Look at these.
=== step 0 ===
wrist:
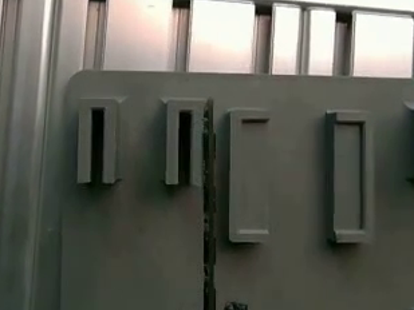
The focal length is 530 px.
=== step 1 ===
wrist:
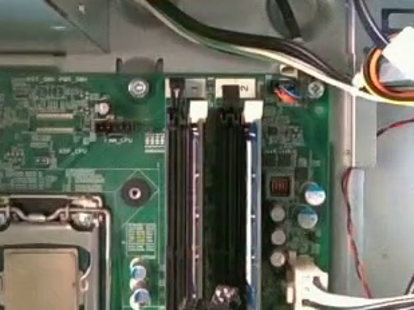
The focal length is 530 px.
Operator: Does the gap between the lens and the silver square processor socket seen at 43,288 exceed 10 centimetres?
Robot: yes
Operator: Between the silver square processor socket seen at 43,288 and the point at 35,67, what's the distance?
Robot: 9 centimetres
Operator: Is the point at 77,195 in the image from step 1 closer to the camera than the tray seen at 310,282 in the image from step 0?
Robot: yes
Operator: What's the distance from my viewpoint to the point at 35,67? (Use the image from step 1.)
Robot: 21 centimetres
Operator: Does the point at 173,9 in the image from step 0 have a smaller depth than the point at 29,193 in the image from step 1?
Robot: no
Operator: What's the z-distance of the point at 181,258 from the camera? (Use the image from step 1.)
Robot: 22 centimetres
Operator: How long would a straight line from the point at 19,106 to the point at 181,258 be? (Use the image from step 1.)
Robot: 9 centimetres
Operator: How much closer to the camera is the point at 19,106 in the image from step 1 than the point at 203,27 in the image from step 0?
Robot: 3 centimetres
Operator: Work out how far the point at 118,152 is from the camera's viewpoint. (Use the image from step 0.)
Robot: 23 centimetres
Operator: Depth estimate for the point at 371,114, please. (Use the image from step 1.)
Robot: 23 centimetres
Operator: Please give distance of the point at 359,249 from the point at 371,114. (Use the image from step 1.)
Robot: 6 centimetres
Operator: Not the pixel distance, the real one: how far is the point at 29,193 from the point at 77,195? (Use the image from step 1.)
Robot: 2 centimetres
